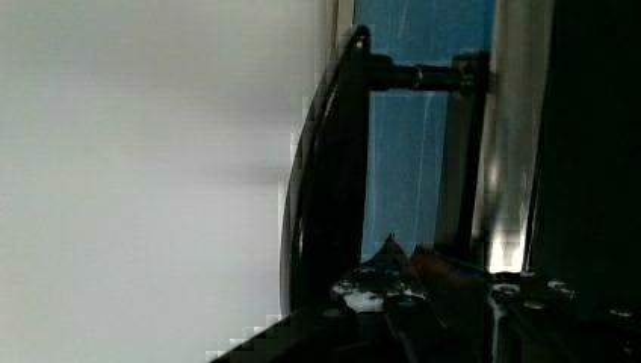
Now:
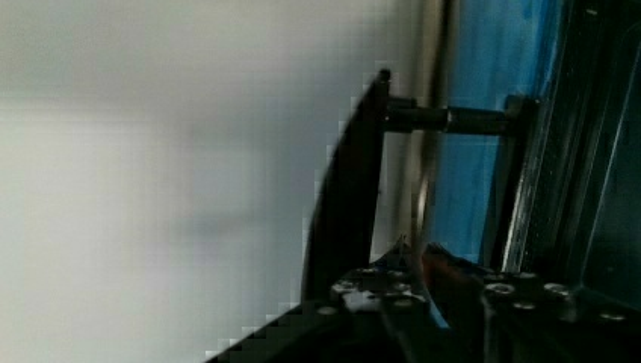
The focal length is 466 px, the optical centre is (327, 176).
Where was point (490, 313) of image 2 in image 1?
on the gripper
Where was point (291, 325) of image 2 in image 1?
on the gripper
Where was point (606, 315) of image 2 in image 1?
on the gripper
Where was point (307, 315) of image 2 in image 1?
on the gripper
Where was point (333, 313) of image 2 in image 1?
on the gripper
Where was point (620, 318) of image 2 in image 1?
on the gripper
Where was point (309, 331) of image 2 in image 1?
on the gripper
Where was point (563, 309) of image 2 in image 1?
on the gripper
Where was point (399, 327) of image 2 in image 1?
on the gripper
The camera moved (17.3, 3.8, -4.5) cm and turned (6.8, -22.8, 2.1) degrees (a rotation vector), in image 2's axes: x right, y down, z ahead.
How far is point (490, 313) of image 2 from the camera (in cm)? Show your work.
Same point in image 1: it moves with the camera, so can't triangulate
Depth ≈ 10.6 cm
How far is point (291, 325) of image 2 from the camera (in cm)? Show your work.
Same point in image 1: it moves with the camera, so can't triangulate
Depth ≈ 11.1 cm
